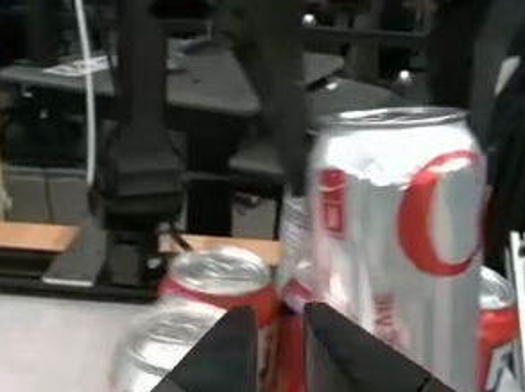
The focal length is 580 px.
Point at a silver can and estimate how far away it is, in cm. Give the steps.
Location: (169, 328)
Opposite edges: (111, 386), (196, 301)
Size in the image = √((196 - 111)² + (386 - 301)²) = 120 px
Real size ≈ 5.4 cm
Distance from the camera = focal length × real size / size in the image = 580 × 5.4 / 120 = 26.1 cm
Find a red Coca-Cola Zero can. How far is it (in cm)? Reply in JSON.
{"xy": [221, 276], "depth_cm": 30.8}
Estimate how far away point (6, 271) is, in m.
0.611
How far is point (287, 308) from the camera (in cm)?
30.9
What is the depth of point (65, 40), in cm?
101.0
